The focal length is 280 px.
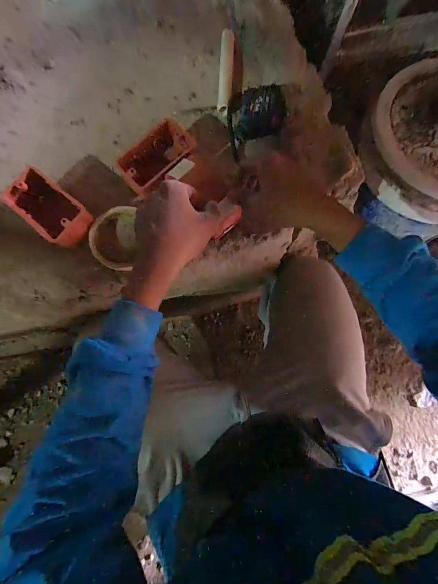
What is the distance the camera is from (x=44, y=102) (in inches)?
17.27

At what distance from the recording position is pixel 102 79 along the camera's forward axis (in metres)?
0.440

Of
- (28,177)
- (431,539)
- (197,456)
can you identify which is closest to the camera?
(431,539)

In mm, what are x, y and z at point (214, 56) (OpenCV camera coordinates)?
(-7, -369, 444)

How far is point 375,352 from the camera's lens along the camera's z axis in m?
0.724

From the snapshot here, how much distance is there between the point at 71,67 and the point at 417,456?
1068 millimetres

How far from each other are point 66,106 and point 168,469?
22.09 inches

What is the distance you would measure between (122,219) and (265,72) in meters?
0.320

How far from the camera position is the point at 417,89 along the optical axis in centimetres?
50.8

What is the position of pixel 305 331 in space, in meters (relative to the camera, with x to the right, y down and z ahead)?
(0.145, 0.067, 0.463)

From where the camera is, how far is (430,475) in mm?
663

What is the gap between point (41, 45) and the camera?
1.477 ft

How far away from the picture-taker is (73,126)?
0.429 m

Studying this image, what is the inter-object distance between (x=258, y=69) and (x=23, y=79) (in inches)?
14.43

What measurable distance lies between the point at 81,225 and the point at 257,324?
0.304 m

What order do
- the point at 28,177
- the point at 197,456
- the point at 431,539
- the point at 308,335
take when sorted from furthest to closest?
the point at 308,335 → the point at 197,456 → the point at 28,177 → the point at 431,539

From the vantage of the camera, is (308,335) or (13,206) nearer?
(13,206)

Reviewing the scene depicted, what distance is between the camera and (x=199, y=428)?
1.402ft

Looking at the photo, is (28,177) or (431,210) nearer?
(28,177)

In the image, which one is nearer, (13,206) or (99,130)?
(13,206)

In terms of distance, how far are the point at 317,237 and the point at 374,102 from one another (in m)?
0.291

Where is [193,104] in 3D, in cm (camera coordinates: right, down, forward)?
(-4.0, -29.4, 44.4)

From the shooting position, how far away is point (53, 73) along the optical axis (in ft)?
1.460
